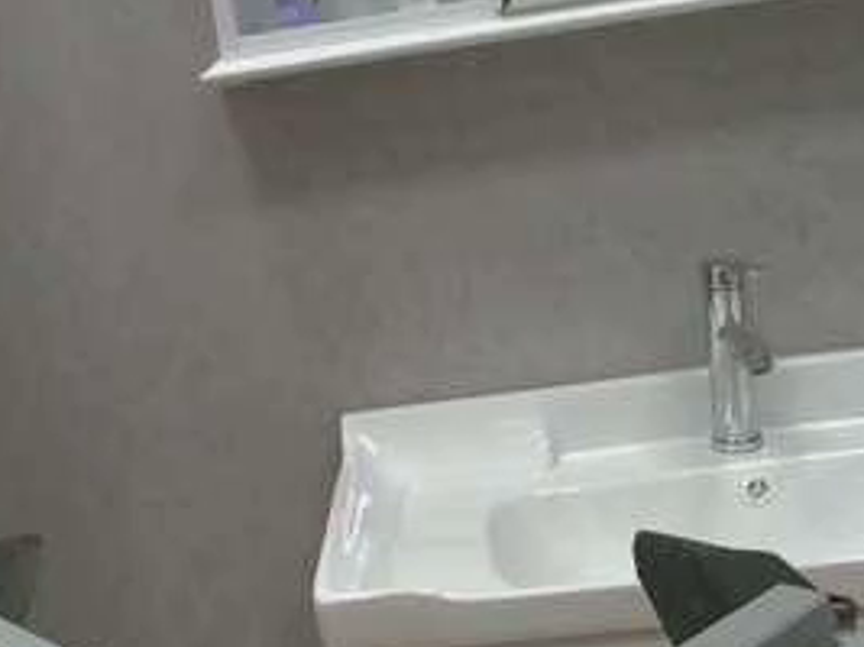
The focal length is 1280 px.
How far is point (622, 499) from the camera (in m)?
1.22
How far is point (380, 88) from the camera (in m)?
1.33
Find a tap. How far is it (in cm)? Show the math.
Location: (739, 354)
Edges: (733, 261), (746, 452)
Size in the image = sqrt((746 - 733)^2 + (452 - 261)^2) = 191 px
Actual size: about 19.4 cm
Distance = focal length * actual size / size in the image = 1280 * 19.4 / 191 = 130.0 cm
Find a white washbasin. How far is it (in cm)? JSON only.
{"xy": [487, 515], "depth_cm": 117.6}
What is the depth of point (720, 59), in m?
1.29
